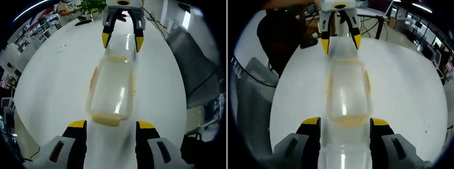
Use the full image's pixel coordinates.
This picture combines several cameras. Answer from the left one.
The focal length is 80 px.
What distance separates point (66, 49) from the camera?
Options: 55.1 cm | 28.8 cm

28.8 cm

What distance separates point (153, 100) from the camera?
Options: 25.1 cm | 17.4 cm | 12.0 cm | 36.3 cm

17.4 cm

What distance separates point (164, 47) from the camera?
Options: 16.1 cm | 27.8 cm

27.8 cm

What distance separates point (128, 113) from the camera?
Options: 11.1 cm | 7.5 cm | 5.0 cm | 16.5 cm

16.5 cm

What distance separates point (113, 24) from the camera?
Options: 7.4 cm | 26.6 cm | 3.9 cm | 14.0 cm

14.0 cm

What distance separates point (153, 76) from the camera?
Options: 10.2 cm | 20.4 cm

20.4 cm

